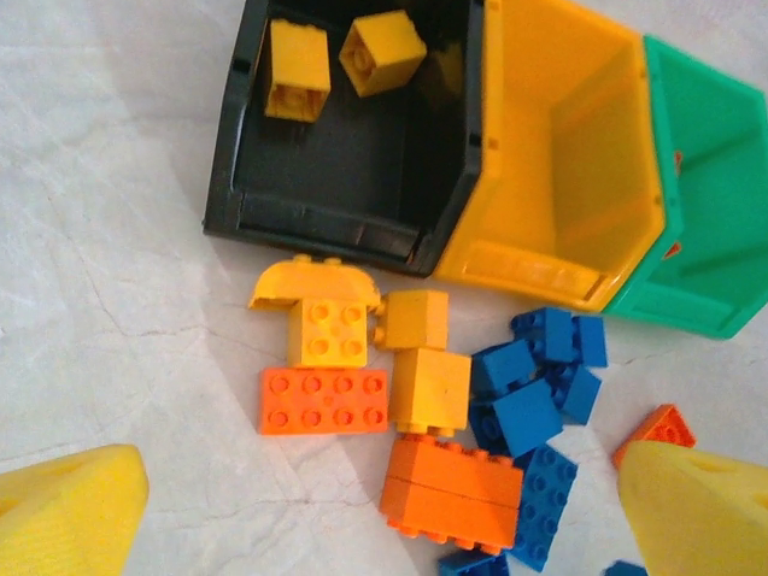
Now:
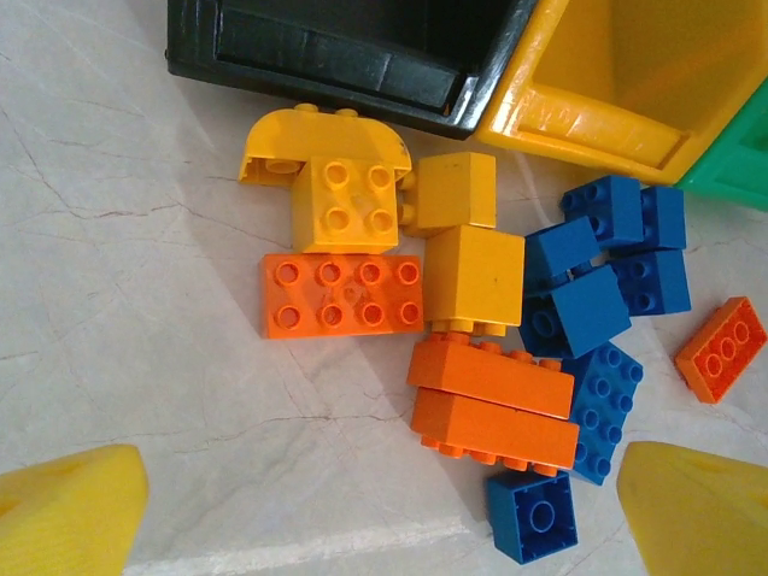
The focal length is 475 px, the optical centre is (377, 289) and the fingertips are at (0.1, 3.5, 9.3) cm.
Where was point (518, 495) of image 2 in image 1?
[462, 574]
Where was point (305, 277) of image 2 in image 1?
[294, 388]
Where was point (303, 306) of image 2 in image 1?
[291, 410]
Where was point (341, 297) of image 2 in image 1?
[321, 403]
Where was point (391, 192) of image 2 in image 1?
[362, 324]
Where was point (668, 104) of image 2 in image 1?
[593, 248]
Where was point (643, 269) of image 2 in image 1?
[571, 383]
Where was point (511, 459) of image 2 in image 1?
[460, 539]
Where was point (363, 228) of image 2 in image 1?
[340, 352]
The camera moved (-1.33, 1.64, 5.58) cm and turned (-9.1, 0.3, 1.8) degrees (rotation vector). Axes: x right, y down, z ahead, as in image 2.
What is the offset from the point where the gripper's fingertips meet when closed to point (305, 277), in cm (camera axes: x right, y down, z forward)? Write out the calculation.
In image 1: (294, 388)
Lens distortion: small
With the camera's turn undone = (294, 388) rotated by (9.1, -0.3, -1.8) degrees = (295, 314)
Disparity in y = 314 − 277 = 37 px
Pixels from centre = 314 − 289 = 25 px
Depth = (focal length × move down − pixels from centre × move ahead) / disparity = (475 × 1.64 − 25 × 5.58) / 37 = (779 − 139.5) / 37 = 639.5 / 37 = 17.3 cm
Right of the camera = (x − centre x) × depth / focal length = (305 − 377) × 17.3 / 475 = -2.6 cm
Down from the camera = (y − centre y) × depth / focal length = (277 − 289) × 17.3 / 475 = -0.4 cm
Offset = (right, down, depth) − fingertips = (-2.6, -0.4, 17.3) − (0.1, 3.5, 9.3) = (-2.7, -3.9, 8.0) cm
Would the fingertips close on that exact spot? no
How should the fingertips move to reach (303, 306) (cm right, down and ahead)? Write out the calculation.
In image 1: (291, 410)
Lens distortion: small
With the camera's turn undone = (291, 410) rotated by (9.1, -0.3, -1.8) degrees = (293, 335)
Disparity in y = 335 − 306 = 29 px
Pixels from centre = 335 − 289 = 46 px
Depth = (focal length × move down − pixels from centre × move ahead) / disparity = (475 × 1.64 − 46 × 5.58) / 29 = (779 − 256.68) / 29 = 522.32 / 29 = 18.0 cm
Right of the camera = (x − centre x) × depth / focal length = (303 − 377) × 18.0 / 475 = -2.8 cm
Down from the camera = (y − centre y) × depth / focal length = (306 − 289) × 18.0 / 475 = 0.6 cm
Offset = (right, down, depth) − fingertips = (-2.8, 0.6, 18.0) − (0.1, 3.5, 9.3) = (-2.9, -2.9, 8.7) cm
Would the fingertips close on that exact spot? no
